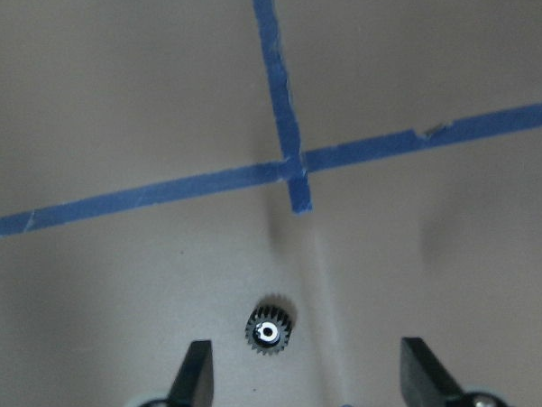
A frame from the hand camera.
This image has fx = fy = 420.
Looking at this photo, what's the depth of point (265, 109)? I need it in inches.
Around 7.5 inches
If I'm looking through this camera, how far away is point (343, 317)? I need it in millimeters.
Around 202 millimeters
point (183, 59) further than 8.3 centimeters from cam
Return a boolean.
True
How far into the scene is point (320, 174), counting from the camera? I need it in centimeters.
Around 19.2 centimeters
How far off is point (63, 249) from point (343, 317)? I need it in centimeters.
Around 14.5 centimeters
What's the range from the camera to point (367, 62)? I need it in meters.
Around 0.181 meters
